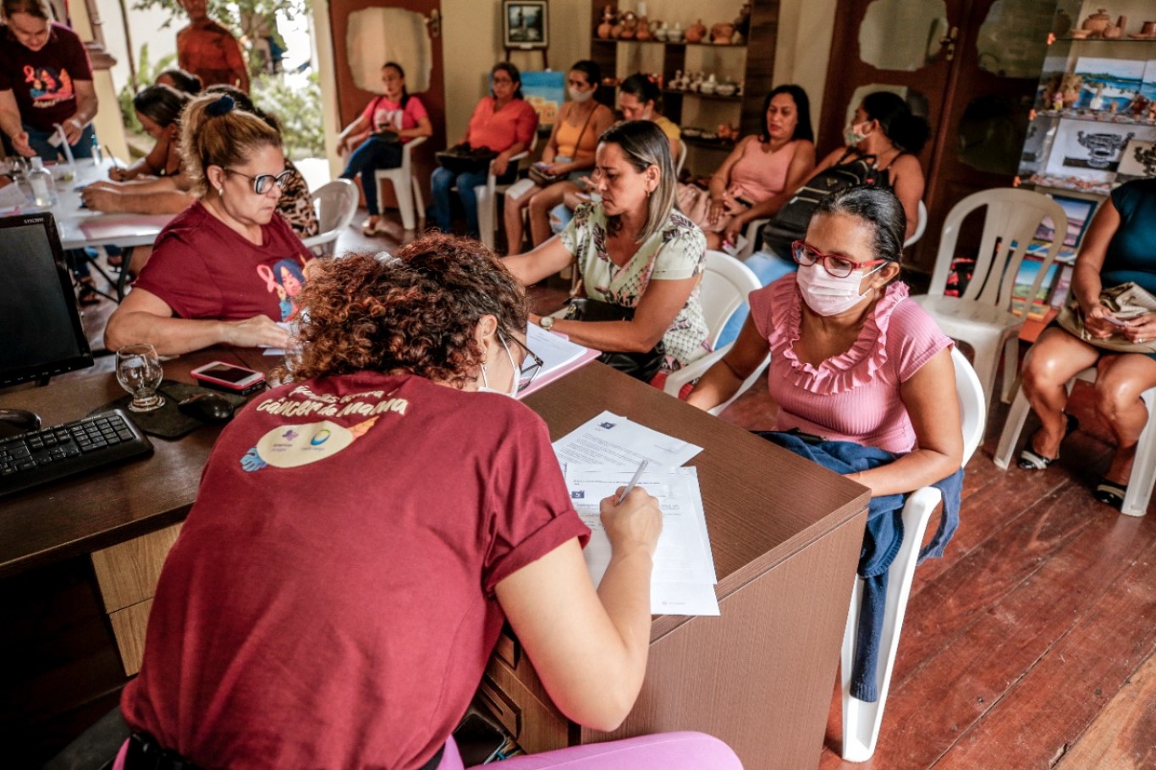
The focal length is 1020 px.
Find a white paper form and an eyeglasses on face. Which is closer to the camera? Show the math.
White paper form: at (674, 541), depth ≈ 123.4 cm
Eyeglasses on face: at (828, 261), depth ≈ 160.5 cm
Compare the depths: 123.4 < 160.5
Answer: white paper form
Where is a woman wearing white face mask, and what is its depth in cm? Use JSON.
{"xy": [851, 347], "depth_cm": 164.2}
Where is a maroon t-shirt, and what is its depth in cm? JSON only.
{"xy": [347, 574], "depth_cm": 95.0}
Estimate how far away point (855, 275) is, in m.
1.602
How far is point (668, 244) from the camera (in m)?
2.052
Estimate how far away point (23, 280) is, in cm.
149.2
